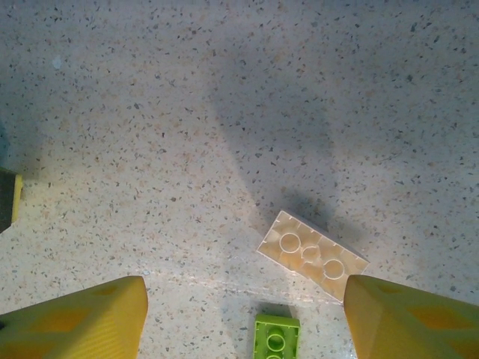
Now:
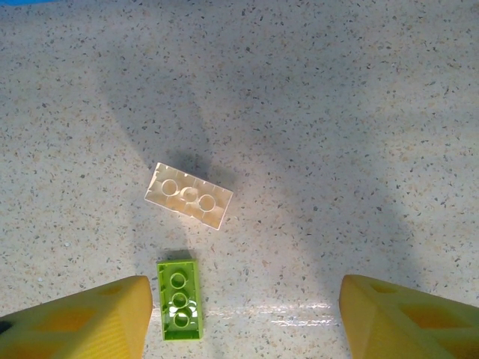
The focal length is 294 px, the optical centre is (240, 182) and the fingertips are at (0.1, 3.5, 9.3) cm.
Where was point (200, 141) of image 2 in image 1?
[326, 184]
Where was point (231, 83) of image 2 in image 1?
[379, 119]
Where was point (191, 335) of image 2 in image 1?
out of view
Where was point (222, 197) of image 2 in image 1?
[351, 263]
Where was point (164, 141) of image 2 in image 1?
[280, 176]
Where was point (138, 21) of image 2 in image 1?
[270, 17]
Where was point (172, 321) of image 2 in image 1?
out of view
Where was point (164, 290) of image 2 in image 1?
[257, 348]
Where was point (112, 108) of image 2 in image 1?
[221, 123]
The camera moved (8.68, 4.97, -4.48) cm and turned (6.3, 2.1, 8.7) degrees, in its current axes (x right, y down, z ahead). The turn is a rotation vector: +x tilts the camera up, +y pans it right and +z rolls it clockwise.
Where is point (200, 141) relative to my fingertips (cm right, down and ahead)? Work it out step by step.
Same point in image 1: (326, 184)
Lens distortion: small
With the camera's turn undone = (326, 184) rotated by (-6.3, -2.1, -8.7) degrees = (317, 204)
Shift in x = 317 - 200 = 117 px
Pixels from centre = 317 - 240 = 77 px
Depth = (focal length · move right - pixels from centre · move ahead) / shift = (294 · 8.68 - 77 · (-4.48)) / 117 = (2551.92 - (-344.96)) / 117 = 2896.88 / 117 = 24.8 cm
Right of the camera = (x - centre x) · depth / focal length = (200 - 240) · 24.8 / 294 = -3.4 cm
Down from the camera = (y - centre y) · depth / focal length = (141 - 182) · 24.8 / 294 = -3.5 cm
From the fingertips = (right, down, depth) - fingertips = (-3.4, -3.5, 24.8) - (0.1, 3.5, 9.3) = (-3.5, -7.0, 15.5) cm
Is that point where the fingertips would close? no
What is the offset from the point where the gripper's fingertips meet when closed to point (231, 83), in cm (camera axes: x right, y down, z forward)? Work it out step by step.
Same point in image 1: (379, 119)
Lens distortion: small
With the camera's turn undone = (379, 119) rotated by (-6.3, -2.1, -8.7) degrees = (355, 134)
Shift in x = 355 - 231 = 124 px
Pixels from centre = 355 - 240 = 115 px
Depth = (focal length · move right - pixels from centre · move ahead) / shift = (294 · 8.68 - 115 · (-4.48)) / 124 = (2551.92 - (-515.2)) / 124 = 3067.12 / 124 = 24.7 cm
Right of the camera = (x - centre x) · depth / focal length = (231 - 240) · 24.7 / 294 = -0.8 cm
Down from the camera = (y - centre y) · depth / focal length = (83 - 182) · 24.7 / 294 = -8.3 cm
From the fingertips = (right, down, depth) - fingertips = (-0.8, -8.3, 24.7) - (0.1, 3.5, 9.3) = (-0.9, -11.8, 15.4) cm
Is that point where the fingertips would close? no
